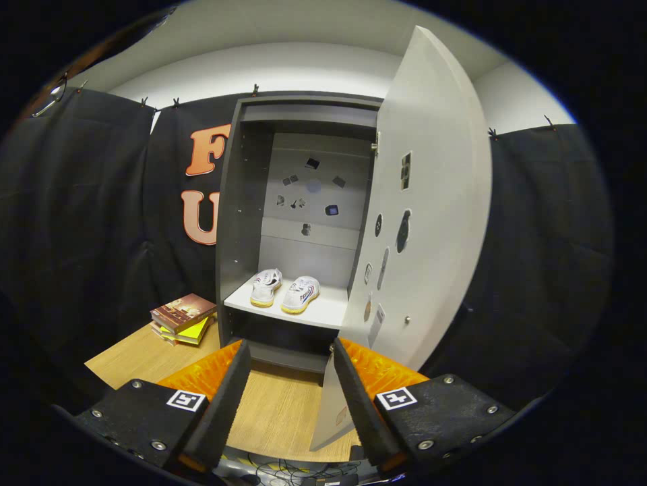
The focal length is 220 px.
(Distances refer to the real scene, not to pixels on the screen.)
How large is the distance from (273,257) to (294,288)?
0.760 ft

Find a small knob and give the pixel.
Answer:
(408,320)

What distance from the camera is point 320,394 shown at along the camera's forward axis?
0.55 meters

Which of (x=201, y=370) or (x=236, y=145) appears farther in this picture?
(x=236, y=145)

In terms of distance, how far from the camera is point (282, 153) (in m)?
0.74

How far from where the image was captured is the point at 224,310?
0.54 meters

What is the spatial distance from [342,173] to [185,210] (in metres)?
0.71

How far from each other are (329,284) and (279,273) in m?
0.19

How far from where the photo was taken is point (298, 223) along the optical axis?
2.534 ft

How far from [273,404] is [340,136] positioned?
3.326ft

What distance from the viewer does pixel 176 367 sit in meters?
0.50

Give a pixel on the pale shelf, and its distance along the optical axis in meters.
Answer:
(321, 312), 0.572 meters

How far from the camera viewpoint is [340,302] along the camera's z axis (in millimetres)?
656

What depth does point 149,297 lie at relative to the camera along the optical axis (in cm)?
88.9

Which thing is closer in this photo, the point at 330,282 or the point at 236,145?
the point at 236,145

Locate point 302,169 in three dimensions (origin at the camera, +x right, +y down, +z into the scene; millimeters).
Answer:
(-67, -298, 743)

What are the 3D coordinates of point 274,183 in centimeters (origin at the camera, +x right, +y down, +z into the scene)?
(-17.1, -24.5, 75.6)

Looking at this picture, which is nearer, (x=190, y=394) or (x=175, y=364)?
(x=190, y=394)

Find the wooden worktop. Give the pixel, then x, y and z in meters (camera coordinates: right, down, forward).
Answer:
(274, 411), at (-0.119, 0.559, 0.447)

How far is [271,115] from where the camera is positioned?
0.47 m
